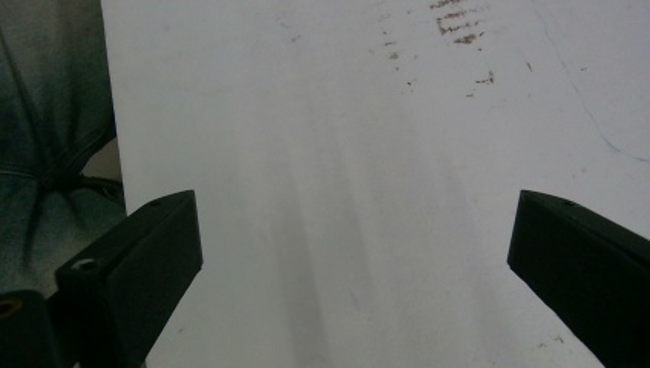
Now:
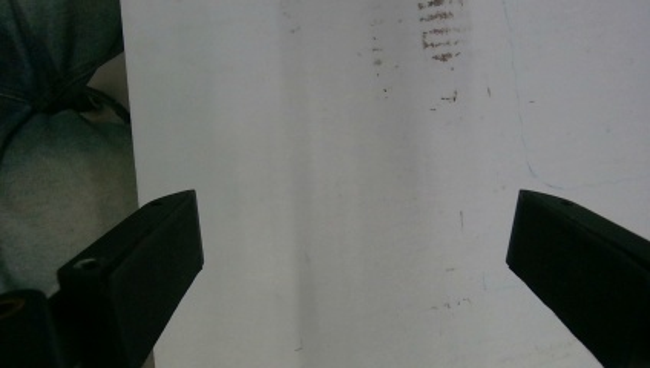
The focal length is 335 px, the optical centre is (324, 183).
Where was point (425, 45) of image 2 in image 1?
[442, 31]
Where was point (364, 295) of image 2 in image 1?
[437, 337]
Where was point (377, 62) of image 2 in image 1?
[393, 55]
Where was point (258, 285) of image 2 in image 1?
[293, 342]
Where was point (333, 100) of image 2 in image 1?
[351, 101]
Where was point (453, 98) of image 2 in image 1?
[489, 80]
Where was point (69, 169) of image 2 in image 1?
[67, 241]
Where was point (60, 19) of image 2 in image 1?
[64, 95]
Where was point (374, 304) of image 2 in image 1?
[454, 348]
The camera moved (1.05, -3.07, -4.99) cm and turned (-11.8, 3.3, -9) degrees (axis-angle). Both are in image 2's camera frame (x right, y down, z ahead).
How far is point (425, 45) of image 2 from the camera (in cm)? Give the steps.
In image 1: (442, 31)
Lens distortion: small
With the camera's turn undone = (442, 31) rotated by (11.8, -3.3, 9) degrees = (463, -35)
Parallax in y = -35 - 45 = -80 px
Pixels from centre = -35 - 183 = -218 px
Depth = (focal length · move down - pixels from centre · move ahead) / parallax = (335 · (-3.07) - (-218) · (-4.99)) / (-80) = (-1028.45 - 1087.82) / (-80) = -2116.27 / (-80) = 26.5 cm
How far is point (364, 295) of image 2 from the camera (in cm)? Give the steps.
In image 1: (437, 337)
Lens distortion: small
With the camera's turn undone = (437, 337) rotated by (11.8, -3.3, 9) degrees = (391, 271)
Parallax in x = 391 - 364 = 27 px
Pixels from centre = 391 - 324 = 67 px
Depth = (focal length · move right - pixels from centre · move ahead) / parallax = (335 · 1.05 - 67 · (-4.99)) / 27 = (351.75 - (-334.33)) / 27 = 686.08 / 27 = 25.4 cm
